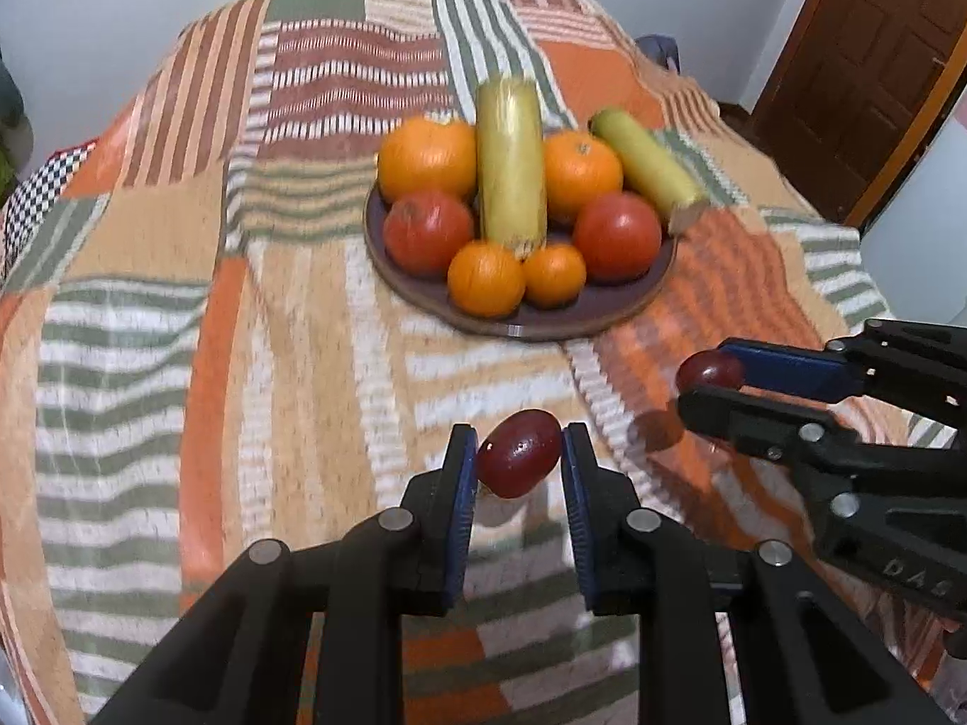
[request] Bucketing x into two bins where bin 0 is the right half, which does the part of the cloth at (192, 372) fall in, column 0 or column 1?
1: column 0
2: column 1
[reply] 2
[request] If the robot turned its wrist camera as little as possible so that the cloth at (192, 372) just slipped out of view, would it turn right or left?
1: right
2: left
[reply] 1
